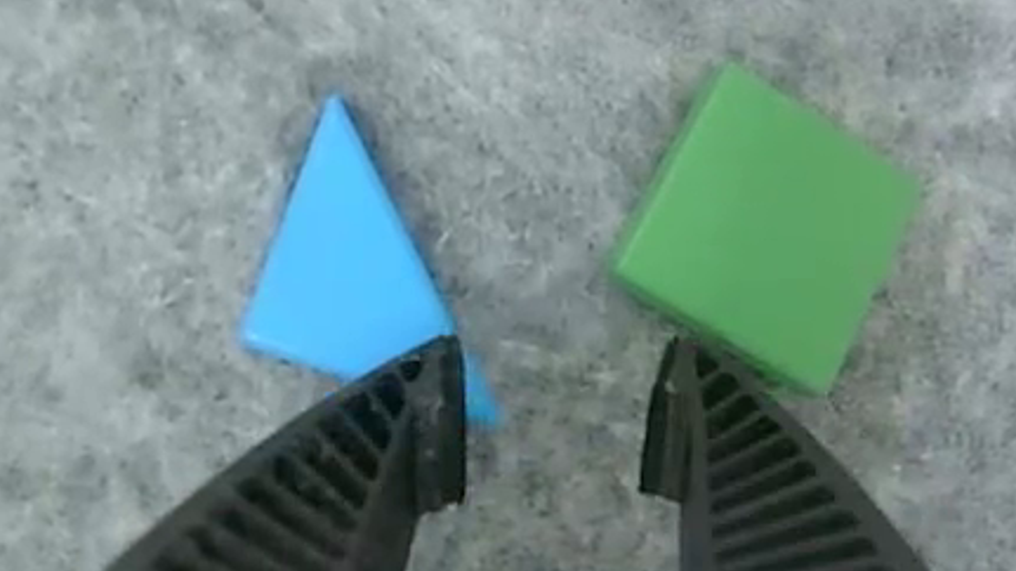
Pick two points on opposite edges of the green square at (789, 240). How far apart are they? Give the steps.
Actual span ≈ 3.6 cm
Opposite edges: (661, 167), (874, 289)
Span in pixels = √((874 − 661)² + (289 − 167)²) = 245 px
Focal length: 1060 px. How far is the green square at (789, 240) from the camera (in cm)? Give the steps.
Depth = focal length × actual span ÷ span in pixels = 1060 × 3.6 ÷ 245 = 15.6 cm
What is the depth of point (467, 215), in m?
0.150
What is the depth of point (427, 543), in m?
0.143
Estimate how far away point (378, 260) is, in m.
0.138
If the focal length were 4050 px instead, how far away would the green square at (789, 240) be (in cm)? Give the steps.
Depth = focal length × actual span ÷ span in pixels = 4050 × 3.6 ÷ 245 = 59.5 cm
